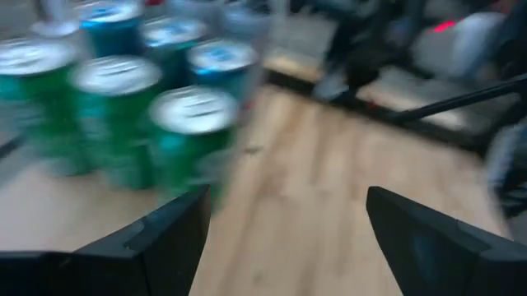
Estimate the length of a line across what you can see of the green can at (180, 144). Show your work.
Actual size: about 5.9 cm
Edge pixels: (152, 142), (230, 148)
Size in the image = sqrt((230 - 152)^2 + (148 - 142)^2) = 78 px
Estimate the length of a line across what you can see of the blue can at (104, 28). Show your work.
Actual size: about 5.1 cm
Edge pixels: (83, 30), (139, 26)
Size in the image = sqrt((139 - 83)^2 + (30 - 26)^2) = 56 px
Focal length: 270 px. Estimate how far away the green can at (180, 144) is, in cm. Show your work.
Distance from the camera = focal length * actual size / size in the image = 270 * 5.9 / 78 = 20.4 cm
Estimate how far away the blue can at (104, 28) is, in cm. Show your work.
Distance from the camera = focal length * actual size / size in the image = 270 * 5.1 / 56 = 24.6 cm
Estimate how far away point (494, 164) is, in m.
0.632
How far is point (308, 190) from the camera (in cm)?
50.1
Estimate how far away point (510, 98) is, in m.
0.617
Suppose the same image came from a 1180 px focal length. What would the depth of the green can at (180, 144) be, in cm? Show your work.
Distance from the camera = focal length * actual size / size in the image = 1180 * 5.9 / 78 = 89.3 cm
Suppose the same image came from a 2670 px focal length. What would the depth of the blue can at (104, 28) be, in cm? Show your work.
Distance from the camera = focal length * actual size / size in the image = 2670 * 5.1 / 56 = 243.2 cm
